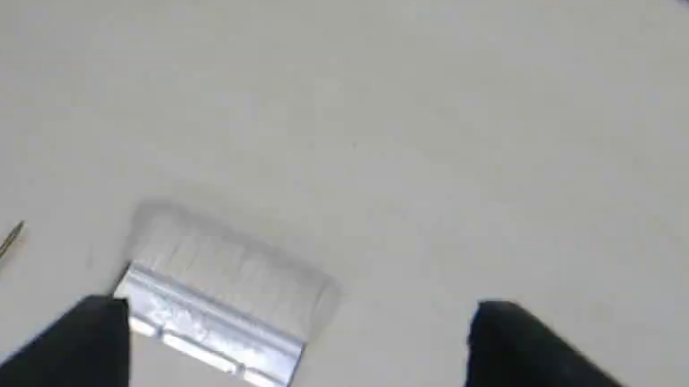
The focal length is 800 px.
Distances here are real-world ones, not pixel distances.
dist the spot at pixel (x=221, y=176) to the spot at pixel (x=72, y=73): 9.3 cm.
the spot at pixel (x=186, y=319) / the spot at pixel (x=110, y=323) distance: 27.6 cm.
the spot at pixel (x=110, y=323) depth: 10.3 cm.
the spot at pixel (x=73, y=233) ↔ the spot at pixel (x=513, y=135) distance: 24.5 cm.
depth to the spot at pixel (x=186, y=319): 37.3 cm.
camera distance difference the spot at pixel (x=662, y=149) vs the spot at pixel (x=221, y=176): 8.0 cm.
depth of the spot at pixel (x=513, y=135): 46.0 cm.
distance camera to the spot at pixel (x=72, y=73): 40.3 cm.
